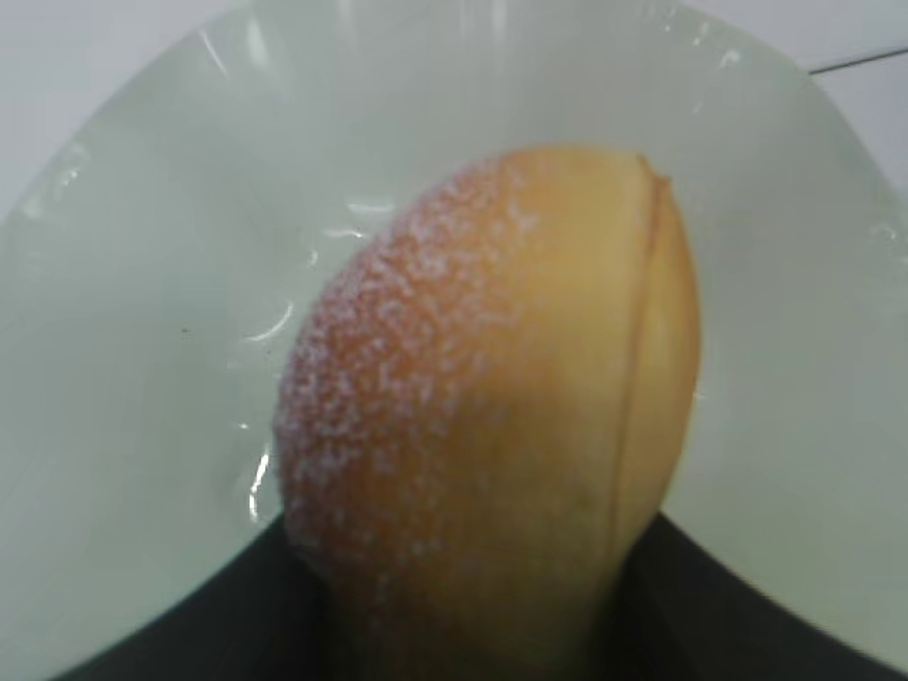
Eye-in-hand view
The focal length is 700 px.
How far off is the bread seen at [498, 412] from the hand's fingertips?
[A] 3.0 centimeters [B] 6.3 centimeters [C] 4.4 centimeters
C
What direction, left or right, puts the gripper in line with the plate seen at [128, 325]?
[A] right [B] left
B
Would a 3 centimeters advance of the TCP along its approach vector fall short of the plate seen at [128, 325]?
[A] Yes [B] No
A
